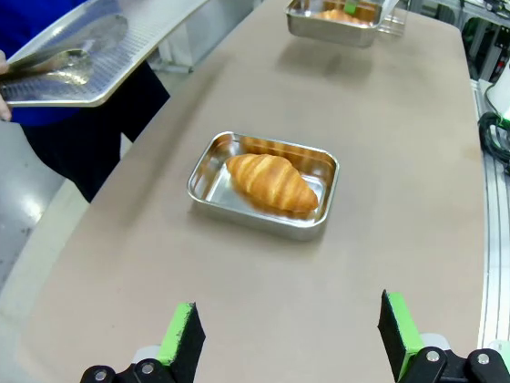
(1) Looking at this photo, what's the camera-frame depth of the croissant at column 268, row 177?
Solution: 43.6 cm
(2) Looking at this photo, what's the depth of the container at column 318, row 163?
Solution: 46.8 cm
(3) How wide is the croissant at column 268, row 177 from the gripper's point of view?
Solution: 6.8 cm
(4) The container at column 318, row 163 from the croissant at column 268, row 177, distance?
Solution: 8.0 cm
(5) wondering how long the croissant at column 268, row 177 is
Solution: 13.6 cm
